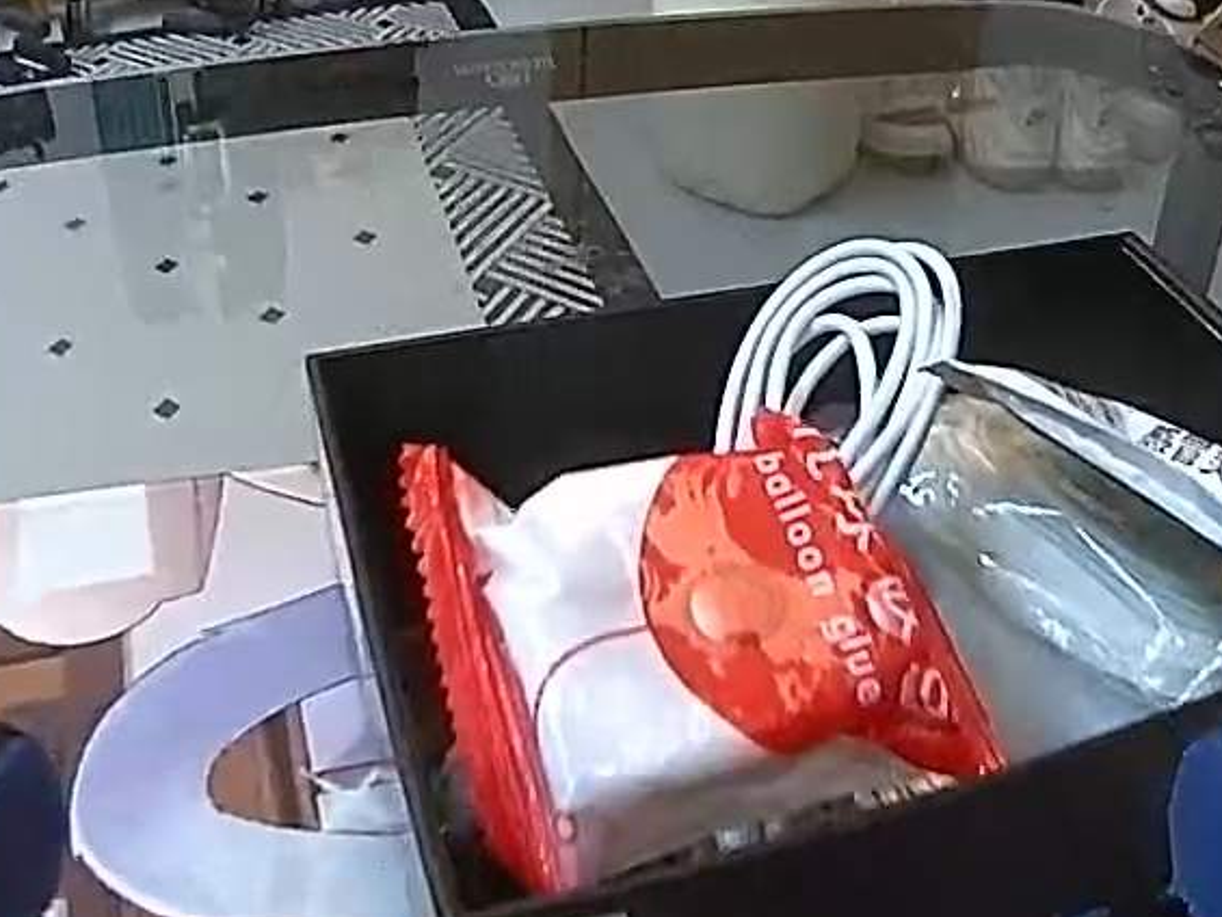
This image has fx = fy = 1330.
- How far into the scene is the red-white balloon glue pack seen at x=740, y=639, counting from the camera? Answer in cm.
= 15.6
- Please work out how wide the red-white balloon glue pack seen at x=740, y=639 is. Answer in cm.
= 5.9
